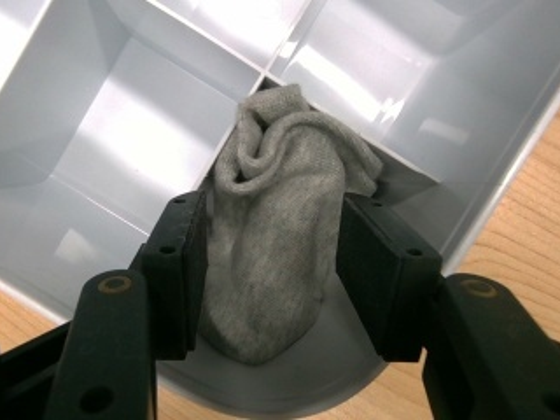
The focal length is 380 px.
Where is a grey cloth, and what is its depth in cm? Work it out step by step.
Location: (296, 160)
Opposite edges: (217, 347), (322, 114)
Apparent size = √((322 − 217)² + (347 − 114)²) = 256 px
Physical size ≈ 6.8 cm
Depth = focal length × physical size / apparent size = 380 × 6.8 / 256 = 10.1 cm
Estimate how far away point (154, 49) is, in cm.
15.8
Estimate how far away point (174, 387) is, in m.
0.087
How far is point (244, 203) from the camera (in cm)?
9.8
